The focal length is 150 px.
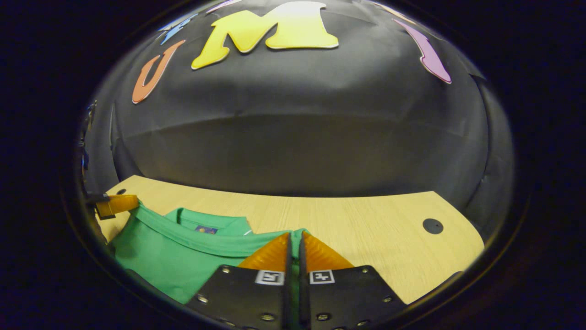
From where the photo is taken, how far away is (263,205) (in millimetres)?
272

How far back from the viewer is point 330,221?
22.4cm

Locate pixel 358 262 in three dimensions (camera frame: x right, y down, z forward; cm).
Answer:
(8.3, 13.9, 14.0)

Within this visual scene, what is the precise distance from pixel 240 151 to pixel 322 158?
0.164 metres

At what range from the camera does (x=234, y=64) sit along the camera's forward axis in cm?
20.8

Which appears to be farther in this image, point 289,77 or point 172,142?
point 172,142

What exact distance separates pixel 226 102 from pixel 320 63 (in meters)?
0.198

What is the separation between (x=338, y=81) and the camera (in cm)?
21.2

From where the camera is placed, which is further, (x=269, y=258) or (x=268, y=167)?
(x=268, y=167)

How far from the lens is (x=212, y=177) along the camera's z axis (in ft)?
1.014

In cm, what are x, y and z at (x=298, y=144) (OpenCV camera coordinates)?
(0.8, -5.0, 26.8)

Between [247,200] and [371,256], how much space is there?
25.1 cm

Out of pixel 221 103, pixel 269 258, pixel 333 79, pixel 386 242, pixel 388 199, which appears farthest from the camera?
pixel 388 199

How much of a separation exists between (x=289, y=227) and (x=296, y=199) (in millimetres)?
85

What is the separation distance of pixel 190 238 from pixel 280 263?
166 mm

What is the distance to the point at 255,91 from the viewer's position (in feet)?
0.753

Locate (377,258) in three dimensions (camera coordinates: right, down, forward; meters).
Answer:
(0.113, 0.139, 0.141)

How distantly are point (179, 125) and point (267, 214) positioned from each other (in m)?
0.306

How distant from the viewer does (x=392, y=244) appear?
157 millimetres

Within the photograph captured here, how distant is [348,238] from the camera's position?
7.21 inches

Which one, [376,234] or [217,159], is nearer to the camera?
[376,234]

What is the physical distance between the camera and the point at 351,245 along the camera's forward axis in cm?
17.0

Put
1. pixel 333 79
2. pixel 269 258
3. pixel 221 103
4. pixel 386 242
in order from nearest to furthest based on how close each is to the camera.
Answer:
pixel 269 258 → pixel 386 242 → pixel 333 79 → pixel 221 103
